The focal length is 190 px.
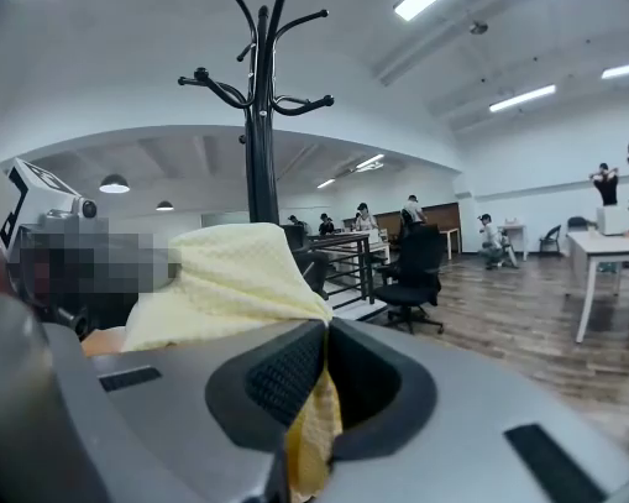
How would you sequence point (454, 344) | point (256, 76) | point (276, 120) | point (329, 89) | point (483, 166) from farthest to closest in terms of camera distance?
point (483, 166) > point (329, 89) > point (276, 120) > point (454, 344) > point (256, 76)

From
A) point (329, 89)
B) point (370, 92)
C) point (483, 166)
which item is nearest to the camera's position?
point (329, 89)

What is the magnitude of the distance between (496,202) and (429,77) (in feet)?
10.15

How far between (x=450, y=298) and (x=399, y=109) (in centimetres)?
305.3

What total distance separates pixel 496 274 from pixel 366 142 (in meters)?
3.04

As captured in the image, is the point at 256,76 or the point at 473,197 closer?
the point at 256,76

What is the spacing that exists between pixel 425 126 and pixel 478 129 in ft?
5.74

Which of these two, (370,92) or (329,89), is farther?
(370,92)

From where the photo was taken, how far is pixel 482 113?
241.9 centimetres

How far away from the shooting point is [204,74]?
0.18 metres

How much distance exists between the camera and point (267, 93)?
10.61 inches

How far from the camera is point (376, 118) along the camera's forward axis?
7.154ft

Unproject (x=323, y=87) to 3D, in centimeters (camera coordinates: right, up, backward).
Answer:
(7.7, 201.6, -180.5)

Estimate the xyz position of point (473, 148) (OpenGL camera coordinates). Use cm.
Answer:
(376.2, 234.6, -313.8)

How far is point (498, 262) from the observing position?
103.37 inches

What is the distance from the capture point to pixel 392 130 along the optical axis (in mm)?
2323

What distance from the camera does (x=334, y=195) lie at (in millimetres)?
5806

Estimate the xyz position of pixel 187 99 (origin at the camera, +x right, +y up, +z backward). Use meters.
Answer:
(-1.156, 1.291, -1.166)

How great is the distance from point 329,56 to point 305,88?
0.84 m

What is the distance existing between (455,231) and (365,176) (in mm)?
3431

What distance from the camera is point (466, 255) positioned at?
156.45 inches

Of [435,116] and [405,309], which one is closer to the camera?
[405,309]

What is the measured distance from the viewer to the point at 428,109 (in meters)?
2.81
